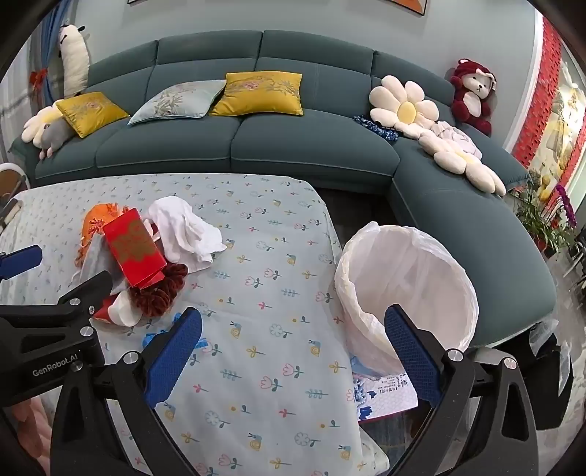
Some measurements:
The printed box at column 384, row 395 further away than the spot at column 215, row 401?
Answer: yes
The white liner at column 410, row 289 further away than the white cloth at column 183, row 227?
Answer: yes
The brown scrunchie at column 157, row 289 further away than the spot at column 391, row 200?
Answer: no
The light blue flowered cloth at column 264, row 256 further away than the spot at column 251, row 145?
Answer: no
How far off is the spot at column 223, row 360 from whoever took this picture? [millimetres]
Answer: 230
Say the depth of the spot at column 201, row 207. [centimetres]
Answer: 40.1
